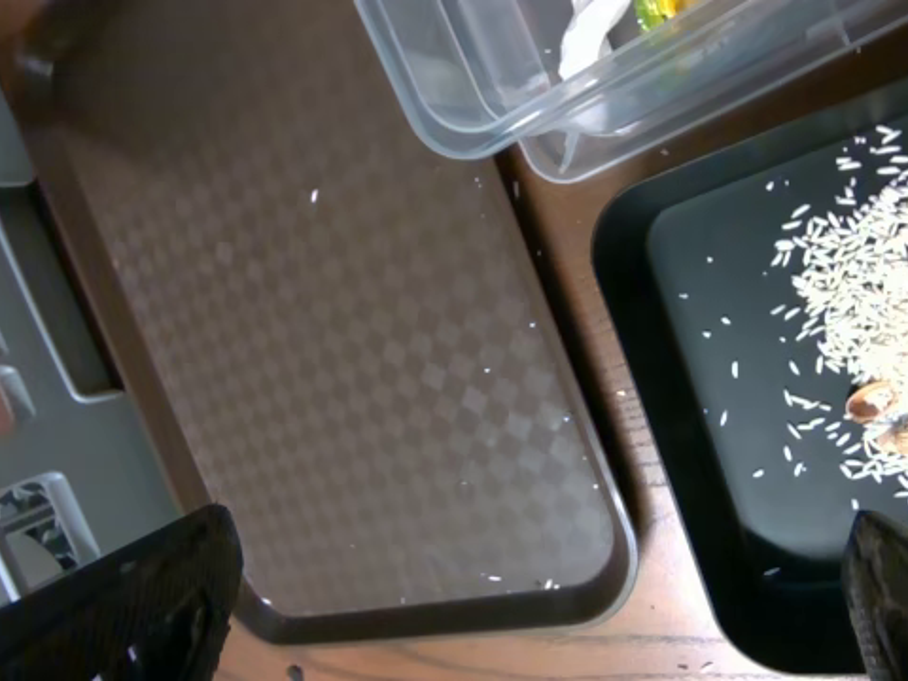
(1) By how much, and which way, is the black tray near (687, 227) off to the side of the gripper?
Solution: right by 5.8cm
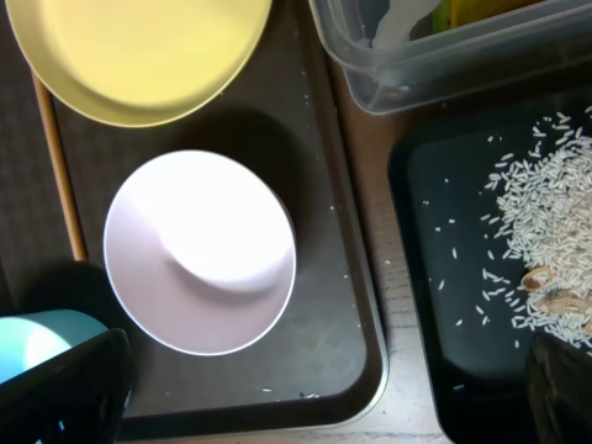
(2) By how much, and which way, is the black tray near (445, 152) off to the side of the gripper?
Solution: right by 7.2cm
